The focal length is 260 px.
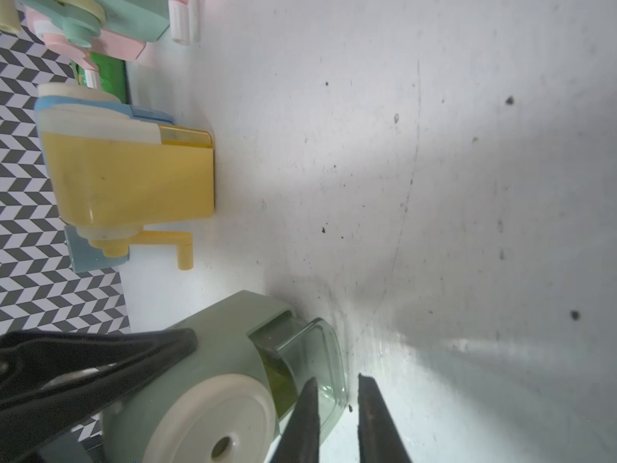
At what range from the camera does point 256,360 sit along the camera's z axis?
0.112m

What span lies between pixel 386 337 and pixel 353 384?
3.3 cm

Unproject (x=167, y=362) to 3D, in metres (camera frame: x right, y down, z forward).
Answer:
(-0.058, 0.051, 0.107)

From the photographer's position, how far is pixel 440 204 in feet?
0.281

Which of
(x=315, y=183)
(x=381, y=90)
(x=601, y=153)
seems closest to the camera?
(x=601, y=153)

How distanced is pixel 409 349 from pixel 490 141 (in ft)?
0.238

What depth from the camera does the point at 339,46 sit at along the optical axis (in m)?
0.106

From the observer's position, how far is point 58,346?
0.112 metres

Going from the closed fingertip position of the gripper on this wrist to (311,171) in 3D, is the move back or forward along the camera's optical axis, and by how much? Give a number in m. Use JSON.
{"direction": "forward", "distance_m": 0.031}

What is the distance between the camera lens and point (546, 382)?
0.071 m

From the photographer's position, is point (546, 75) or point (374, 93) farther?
point (374, 93)

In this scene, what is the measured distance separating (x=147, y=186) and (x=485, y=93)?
17.9 cm

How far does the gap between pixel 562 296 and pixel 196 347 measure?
0.433 ft

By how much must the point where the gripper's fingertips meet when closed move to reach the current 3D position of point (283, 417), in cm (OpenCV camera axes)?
(-1.9, 2.9, 2.8)

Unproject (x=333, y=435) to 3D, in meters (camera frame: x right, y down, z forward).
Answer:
(0.013, 0.100, 0.134)

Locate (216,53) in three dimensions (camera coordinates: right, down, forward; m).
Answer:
(-0.059, -0.107, 0.170)

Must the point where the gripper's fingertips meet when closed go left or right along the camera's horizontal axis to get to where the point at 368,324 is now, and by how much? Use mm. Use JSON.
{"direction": "right", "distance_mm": 19}

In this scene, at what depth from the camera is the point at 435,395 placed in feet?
0.307

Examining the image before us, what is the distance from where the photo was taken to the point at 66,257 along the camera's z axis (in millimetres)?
574

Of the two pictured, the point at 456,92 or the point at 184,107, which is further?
the point at 184,107

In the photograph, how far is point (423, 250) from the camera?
0.091m

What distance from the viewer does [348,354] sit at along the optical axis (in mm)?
121

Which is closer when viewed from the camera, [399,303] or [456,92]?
[456,92]

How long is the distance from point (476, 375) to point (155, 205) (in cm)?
18.9

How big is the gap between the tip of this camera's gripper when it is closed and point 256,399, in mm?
33

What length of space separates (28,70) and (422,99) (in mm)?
785

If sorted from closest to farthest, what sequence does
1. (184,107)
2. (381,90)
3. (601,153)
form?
(601,153) → (381,90) → (184,107)
